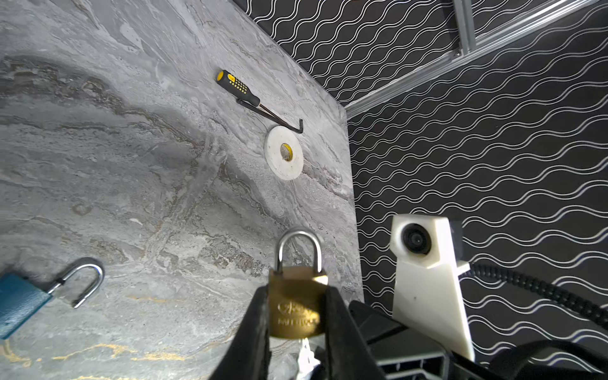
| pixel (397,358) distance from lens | 0.110 meters |
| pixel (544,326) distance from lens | 0.412 meters |
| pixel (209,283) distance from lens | 0.310 meters |
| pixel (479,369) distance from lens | 0.125 meters |
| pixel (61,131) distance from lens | 0.230 meters |
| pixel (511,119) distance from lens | 0.523 meters |
